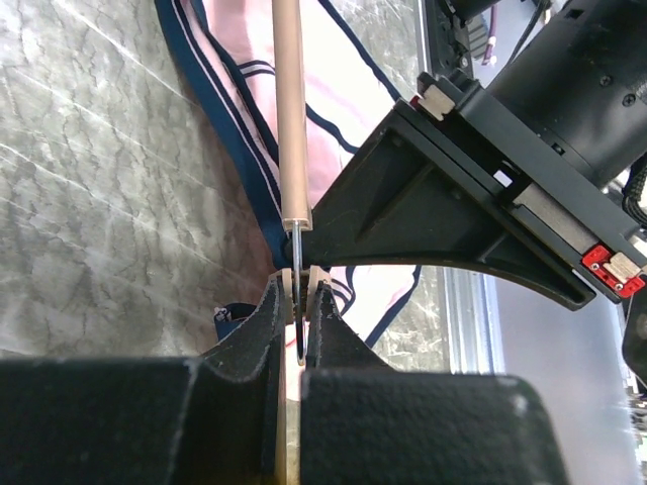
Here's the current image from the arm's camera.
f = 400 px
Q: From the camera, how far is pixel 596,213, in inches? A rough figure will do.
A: ~5 in
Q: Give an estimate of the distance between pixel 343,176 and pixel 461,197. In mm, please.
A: ~47 mm
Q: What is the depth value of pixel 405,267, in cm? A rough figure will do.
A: ~31 cm
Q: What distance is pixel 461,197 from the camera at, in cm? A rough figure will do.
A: ~15 cm
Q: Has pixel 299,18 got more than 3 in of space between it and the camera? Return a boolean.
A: True
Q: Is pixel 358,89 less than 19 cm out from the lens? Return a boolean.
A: False
